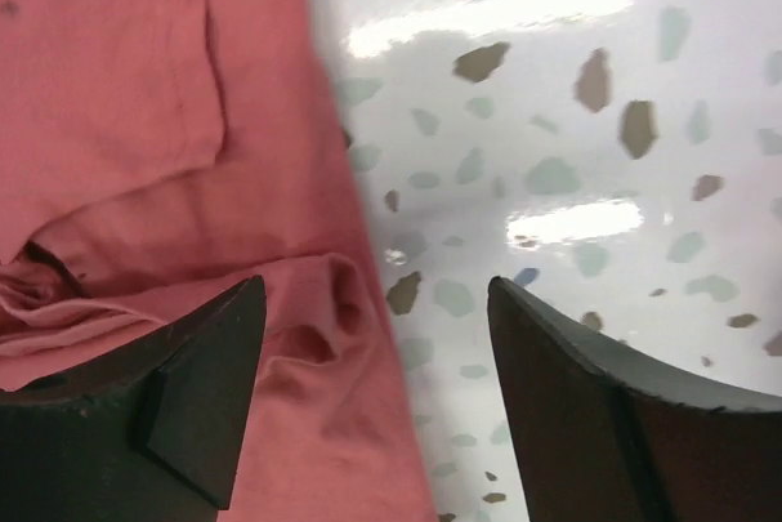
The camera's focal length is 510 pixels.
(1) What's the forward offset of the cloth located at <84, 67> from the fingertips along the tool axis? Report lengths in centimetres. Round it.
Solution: Still 8 centimetres.
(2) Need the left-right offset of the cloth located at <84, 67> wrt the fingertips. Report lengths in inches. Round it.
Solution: Probably 4 inches left.
